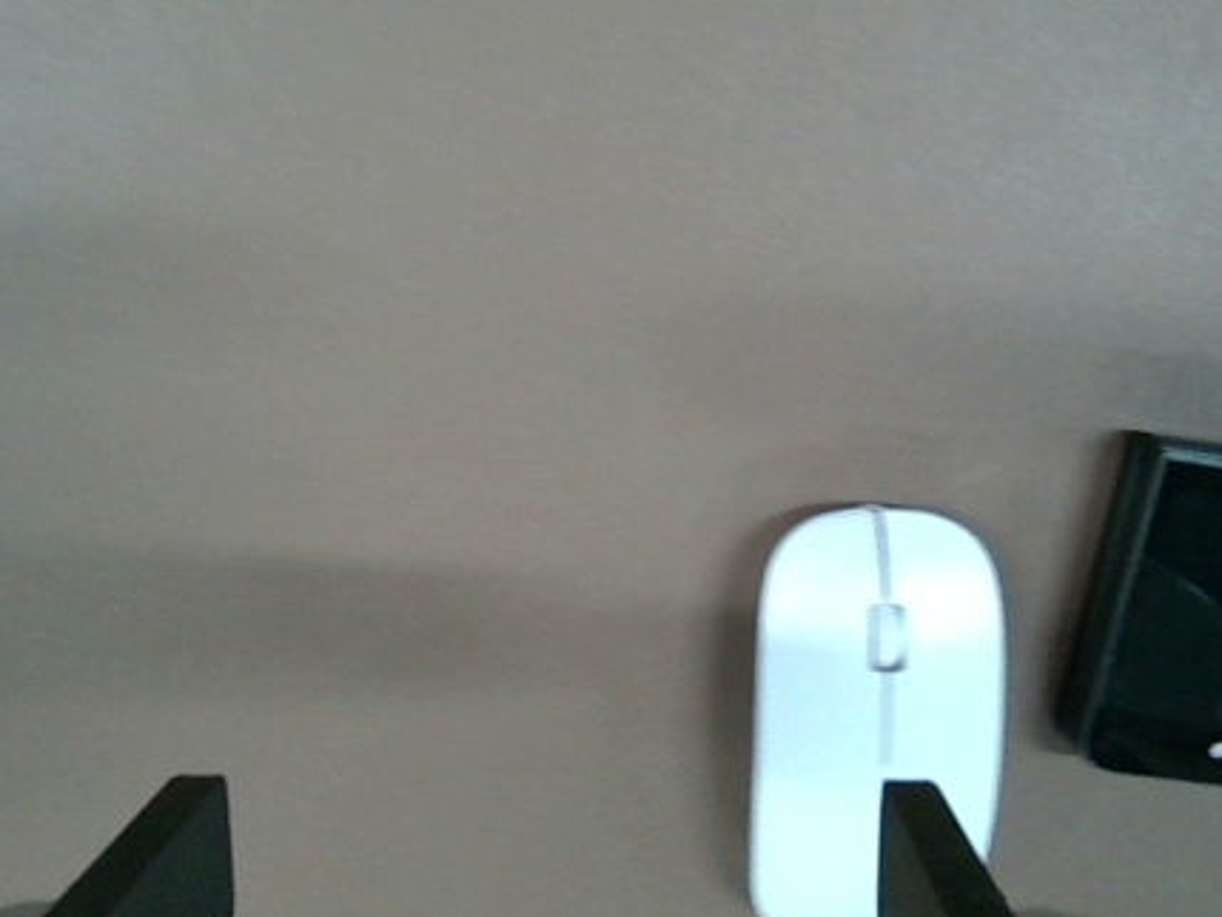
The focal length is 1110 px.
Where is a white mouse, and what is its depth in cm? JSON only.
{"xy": [878, 647], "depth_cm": 24.4}
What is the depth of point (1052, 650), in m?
0.275
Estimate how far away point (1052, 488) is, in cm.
26.6
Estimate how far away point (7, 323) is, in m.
0.240
